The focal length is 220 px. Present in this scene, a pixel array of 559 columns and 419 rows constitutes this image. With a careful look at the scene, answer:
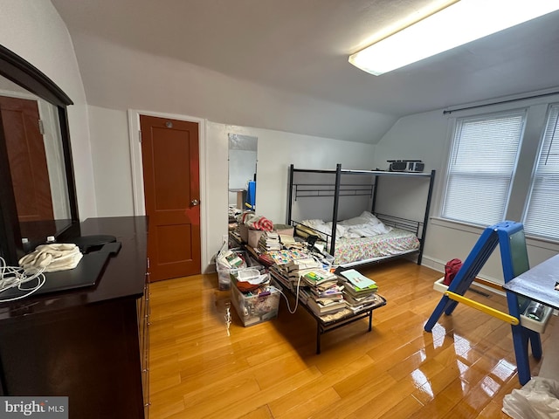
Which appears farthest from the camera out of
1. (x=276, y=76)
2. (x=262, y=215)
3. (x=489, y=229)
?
(x=262, y=215)

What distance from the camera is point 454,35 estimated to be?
1.46 metres

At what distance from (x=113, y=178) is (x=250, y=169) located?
1.54 m

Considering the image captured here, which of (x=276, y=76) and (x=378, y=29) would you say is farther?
(x=276, y=76)

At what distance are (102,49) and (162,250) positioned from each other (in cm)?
199

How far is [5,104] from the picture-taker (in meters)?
0.90

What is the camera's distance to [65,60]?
5.25 ft

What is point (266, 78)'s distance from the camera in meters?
2.26

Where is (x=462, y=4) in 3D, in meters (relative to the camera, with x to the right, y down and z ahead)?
(1.00, -1.12, 1.23)

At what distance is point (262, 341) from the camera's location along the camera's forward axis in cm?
184

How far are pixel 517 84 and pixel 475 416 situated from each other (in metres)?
2.96

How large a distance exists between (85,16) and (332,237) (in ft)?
9.14

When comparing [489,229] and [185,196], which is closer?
[489,229]

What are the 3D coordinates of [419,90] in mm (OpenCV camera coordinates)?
(1593, -1355, 2541)

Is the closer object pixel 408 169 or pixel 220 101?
pixel 220 101

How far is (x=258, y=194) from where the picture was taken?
3193 millimetres

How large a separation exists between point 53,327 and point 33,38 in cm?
146

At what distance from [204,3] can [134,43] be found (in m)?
0.78

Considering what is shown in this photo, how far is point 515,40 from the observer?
1570 millimetres

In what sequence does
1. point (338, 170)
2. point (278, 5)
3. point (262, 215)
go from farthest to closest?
point (262, 215) → point (338, 170) → point (278, 5)

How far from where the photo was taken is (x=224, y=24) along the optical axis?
1.49m

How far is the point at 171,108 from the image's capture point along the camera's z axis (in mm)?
2436

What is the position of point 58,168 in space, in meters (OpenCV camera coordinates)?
(-1.45, -0.27, 1.47)
